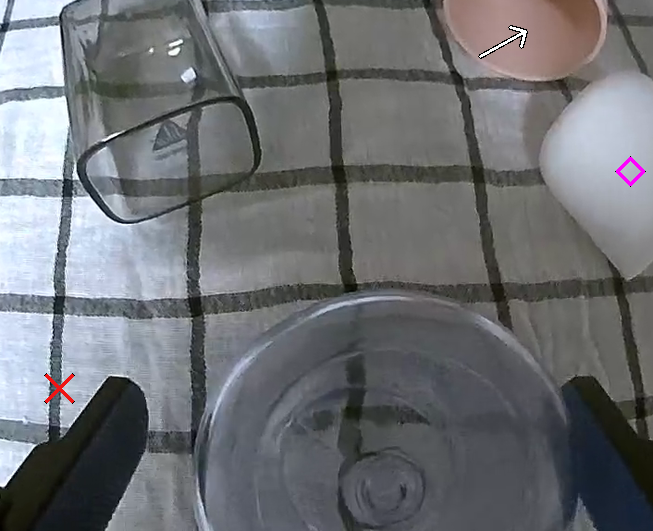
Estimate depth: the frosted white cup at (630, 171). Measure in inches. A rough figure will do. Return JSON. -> {"result_in": 7}
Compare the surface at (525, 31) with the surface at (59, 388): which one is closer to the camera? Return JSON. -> {"result": "surface at (59, 388)"}
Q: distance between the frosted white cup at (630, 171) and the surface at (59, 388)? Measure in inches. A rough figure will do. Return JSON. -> {"result_in": 9}
